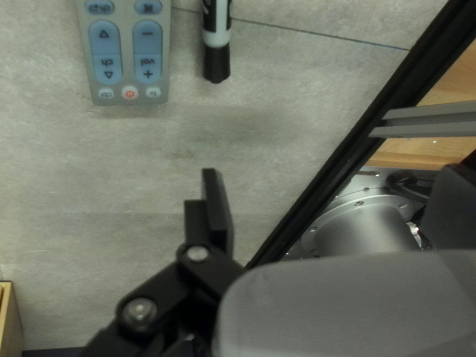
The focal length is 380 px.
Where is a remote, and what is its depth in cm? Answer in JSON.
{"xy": [126, 46], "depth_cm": 20.2}
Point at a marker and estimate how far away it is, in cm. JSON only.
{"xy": [216, 33], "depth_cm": 20.9}
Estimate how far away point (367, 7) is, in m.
0.225
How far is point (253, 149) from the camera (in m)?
0.313
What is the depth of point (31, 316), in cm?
52.4
